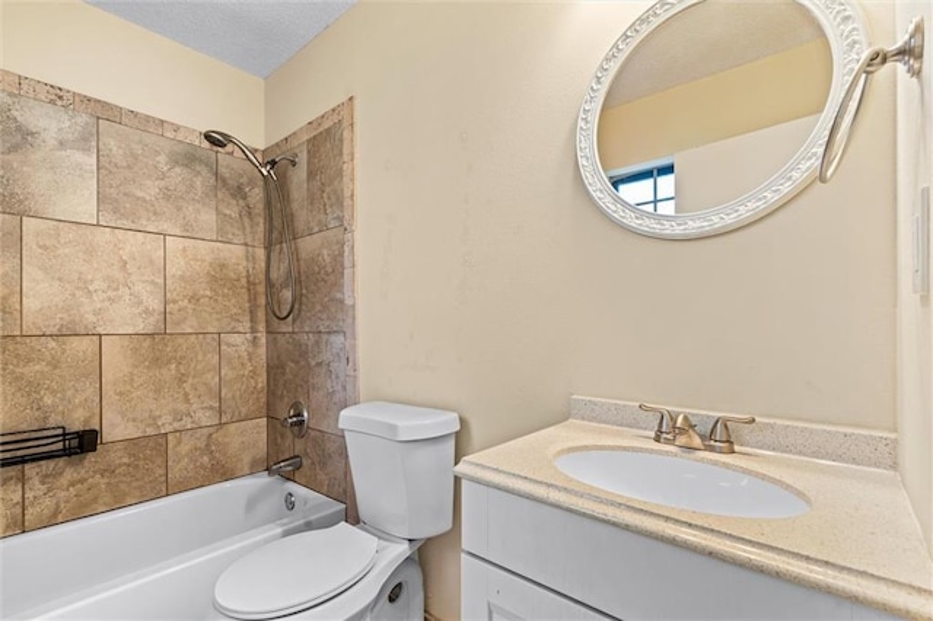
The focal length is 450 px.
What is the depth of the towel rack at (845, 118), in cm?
68.8
